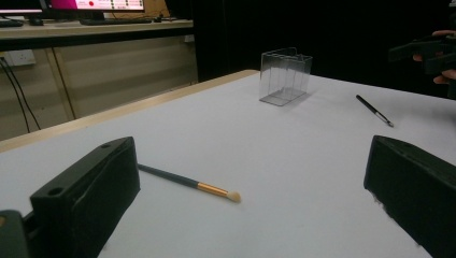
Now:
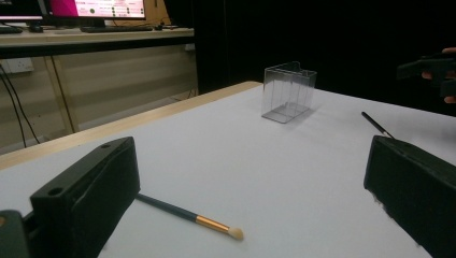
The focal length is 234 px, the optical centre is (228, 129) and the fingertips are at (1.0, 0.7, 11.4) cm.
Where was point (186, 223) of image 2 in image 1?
[188, 189]
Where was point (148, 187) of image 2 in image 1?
[151, 161]
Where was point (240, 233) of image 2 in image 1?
[237, 196]
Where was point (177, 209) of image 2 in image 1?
[180, 177]
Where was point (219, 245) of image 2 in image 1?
[219, 206]
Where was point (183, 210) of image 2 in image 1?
[185, 178]
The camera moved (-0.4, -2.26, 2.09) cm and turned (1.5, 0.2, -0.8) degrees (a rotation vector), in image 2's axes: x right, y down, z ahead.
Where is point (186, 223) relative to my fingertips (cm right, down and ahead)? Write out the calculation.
In image 1: (188, 189)
Lens distortion: small
Corrected for the turn = (188, 189) rotated by (-1.5, -0.2, 0.8) degrees = (186, 195)
Disparity in y = 195 - 223 = -28 px
Pixels from centre = 195 - 129 = 66 px
Depth = (focal length * move down - pixels from centre * move ahead) / disparity = (234 * (-2.26) - 66 * 2.09) / (-28) = (-528.84 - 137.94) / (-28) = -666.78 / (-28) = 23.8 cm
Right of the camera = (x - centre x) * depth / focal length = (186 - 228) * 23.8 / 234 = -4.3 cm
Down from the camera = (y - centre y) * depth / focal length = (223 - 129) * 23.8 / 234 = 9.6 cm
Offset = (right, down, depth) - fingertips = (-4.3, 9.6, 23.8) - (1.0, 0.7, 11.4) = (-5.3, 8.9, 12.4) cm
If I closed now, would that point be between the fingertips? no
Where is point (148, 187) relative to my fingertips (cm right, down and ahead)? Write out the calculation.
In image 1: (151, 161)
Lens distortion: small
Corrected for the turn = (151, 161) rotated by (-1.5, -0.2, 0.8) degrees = (149, 166)
Disparity in y = 166 - 187 = -21 px
Pixels from centre = 166 - 129 = 37 px
Depth = (focal length * move down - pixels from centre * move ahead) / disparity = (234 * (-2.26) - 37 * 2.09) / (-21) = (-528.84 - 77.33) / (-21) = -606.17 / (-21) = 28.9 cm
Right of the camera = (x - centre x) * depth / focal length = (148 - 228) * 28.9 / 234 = -9.9 cm
Down from the camera = (y - centre y) * depth / focal length = (187 - 129) * 28.9 / 234 = 7.2 cm
Offset = (right, down, depth) - fingertips = (-9.9, 7.2, 28.9) - (1.0, 0.7, 11.4) = (-10.9, 6.5, 17.5) cm
If I closed now, would that point be between the fingertips? no
